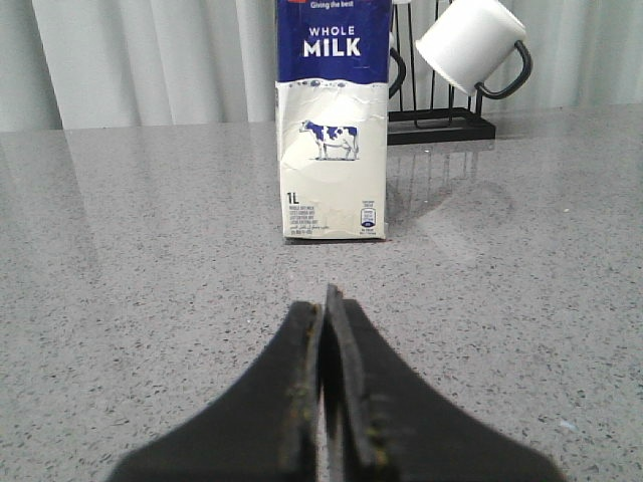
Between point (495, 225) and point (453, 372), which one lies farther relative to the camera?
point (495, 225)

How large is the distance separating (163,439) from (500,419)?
176 mm

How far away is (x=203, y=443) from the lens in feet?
0.200

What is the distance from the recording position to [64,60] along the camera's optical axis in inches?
28.57

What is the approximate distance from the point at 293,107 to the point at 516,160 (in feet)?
1.000

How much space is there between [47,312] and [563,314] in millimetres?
292

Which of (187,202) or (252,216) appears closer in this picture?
(252,216)

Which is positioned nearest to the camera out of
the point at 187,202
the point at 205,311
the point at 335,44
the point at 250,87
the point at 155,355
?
the point at 155,355

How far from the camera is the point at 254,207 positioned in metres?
0.437

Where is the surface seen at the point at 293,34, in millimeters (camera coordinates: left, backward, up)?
(18, -305, 114)

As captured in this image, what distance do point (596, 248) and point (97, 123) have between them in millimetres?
706

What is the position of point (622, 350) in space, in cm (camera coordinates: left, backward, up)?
(-14.2, -23.6, -6.3)

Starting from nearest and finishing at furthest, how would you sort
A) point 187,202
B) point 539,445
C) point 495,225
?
point 539,445 → point 495,225 → point 187,202

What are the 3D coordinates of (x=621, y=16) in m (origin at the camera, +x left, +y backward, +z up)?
(-0.433, -0.718, 0.293)

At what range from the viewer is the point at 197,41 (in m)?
0.723

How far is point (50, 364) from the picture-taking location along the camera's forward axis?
249 millimetres

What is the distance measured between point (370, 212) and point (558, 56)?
1.798 ft

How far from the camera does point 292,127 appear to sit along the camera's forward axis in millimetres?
326

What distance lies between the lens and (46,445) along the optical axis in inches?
7.90

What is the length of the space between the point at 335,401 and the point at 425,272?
22.6 cm

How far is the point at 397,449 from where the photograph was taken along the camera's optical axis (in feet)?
0.202

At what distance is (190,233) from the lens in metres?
0.391

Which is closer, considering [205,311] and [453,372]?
[453,372]
